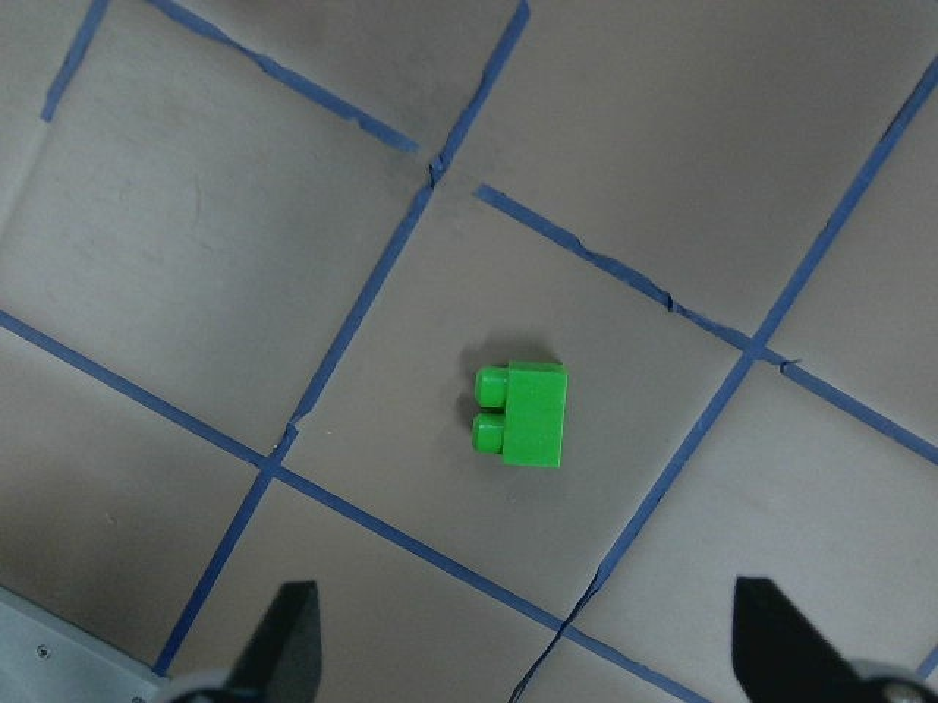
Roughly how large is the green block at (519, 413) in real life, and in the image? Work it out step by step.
True size ≈ 6.6 cm
Edge pixels: (516, 465), (522, 363)
Size in pixels = √((522 - 516)² + (465 - 363)²) = 102 px
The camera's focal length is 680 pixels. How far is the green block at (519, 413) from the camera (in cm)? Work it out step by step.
Distance = focal length · true size / size in pixels = 680 · 6.6 / 102 = 44.0 cm
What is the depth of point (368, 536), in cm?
48.5
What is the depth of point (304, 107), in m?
0.433
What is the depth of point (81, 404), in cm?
47.8
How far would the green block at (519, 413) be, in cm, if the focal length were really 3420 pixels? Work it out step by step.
Distance = focal length · true size / size in pixels = 3420 · 6.6 / 102 = 221.3 cm
